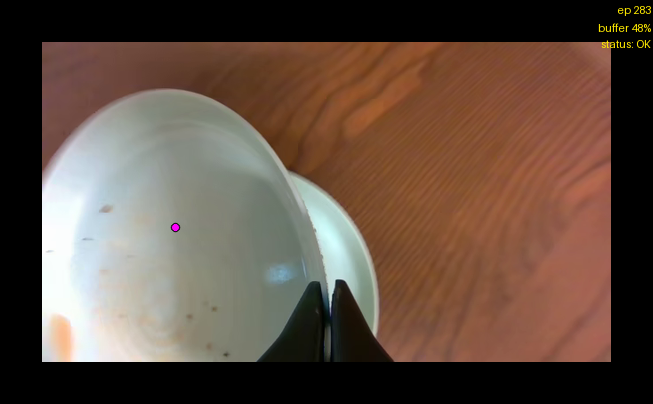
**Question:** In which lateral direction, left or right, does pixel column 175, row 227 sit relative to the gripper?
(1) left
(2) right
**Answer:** 1

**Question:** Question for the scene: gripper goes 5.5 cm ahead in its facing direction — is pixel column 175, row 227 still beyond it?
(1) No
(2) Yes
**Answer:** 1

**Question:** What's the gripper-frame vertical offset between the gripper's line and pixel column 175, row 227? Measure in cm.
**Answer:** up: 0.4 cm

